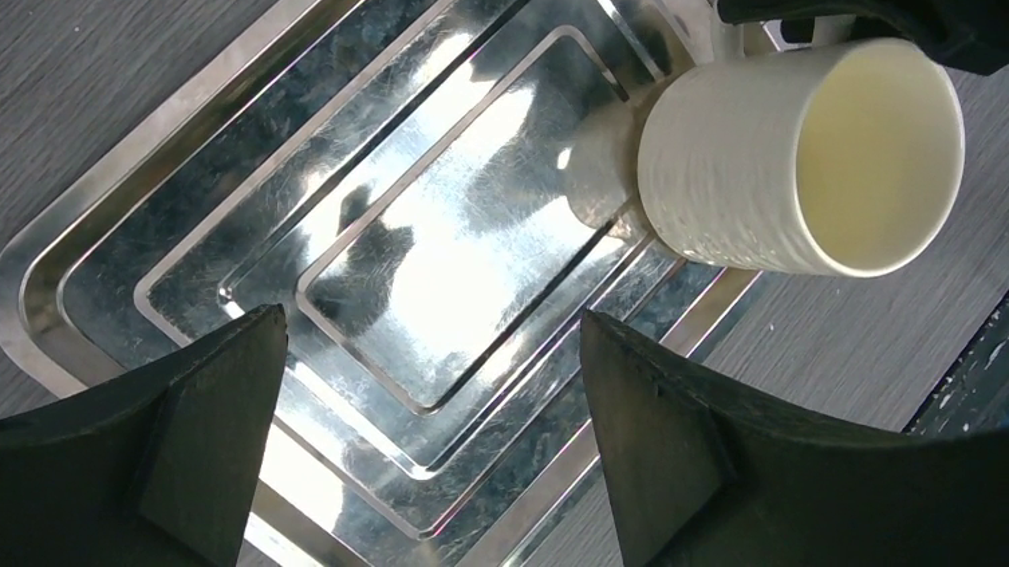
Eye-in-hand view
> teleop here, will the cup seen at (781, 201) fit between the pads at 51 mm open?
No
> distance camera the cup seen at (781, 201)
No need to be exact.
8 in
